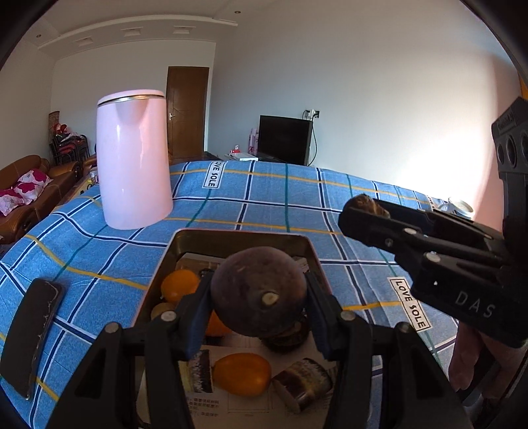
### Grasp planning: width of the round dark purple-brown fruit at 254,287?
Approximately 4.7 cm.

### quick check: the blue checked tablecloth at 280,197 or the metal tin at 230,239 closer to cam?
The metal tin.

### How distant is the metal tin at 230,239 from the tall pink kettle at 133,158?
Approximately 18.8 cm.

